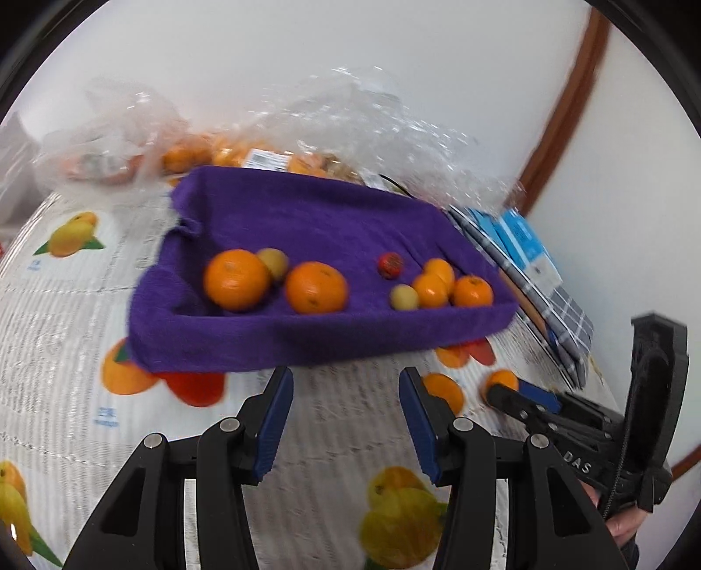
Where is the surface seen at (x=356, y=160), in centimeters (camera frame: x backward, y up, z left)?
(-36.9, 21.9, -1.5)

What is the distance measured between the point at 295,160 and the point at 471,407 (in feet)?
1.138

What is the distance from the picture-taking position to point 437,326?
195 mm

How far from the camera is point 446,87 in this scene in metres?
0.368

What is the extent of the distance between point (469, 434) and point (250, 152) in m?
0.382

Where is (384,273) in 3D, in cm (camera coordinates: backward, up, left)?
(-24.6, 2.8, -3.5)

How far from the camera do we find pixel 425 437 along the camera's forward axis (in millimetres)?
77

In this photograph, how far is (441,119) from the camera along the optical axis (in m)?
0.423

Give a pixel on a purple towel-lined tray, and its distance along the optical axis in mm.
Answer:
(272,347), 142 mm

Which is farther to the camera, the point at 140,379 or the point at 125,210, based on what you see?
the point at 125,210

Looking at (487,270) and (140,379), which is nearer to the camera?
(140,379)

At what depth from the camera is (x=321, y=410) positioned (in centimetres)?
15.0

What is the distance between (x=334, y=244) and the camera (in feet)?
0.860

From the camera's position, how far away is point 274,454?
79 mm

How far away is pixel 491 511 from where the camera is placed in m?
0.041

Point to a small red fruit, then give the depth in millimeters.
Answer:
(390, 264), 242 millimeters

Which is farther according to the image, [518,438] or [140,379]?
[518,438]

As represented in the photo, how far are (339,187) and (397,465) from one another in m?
0.294
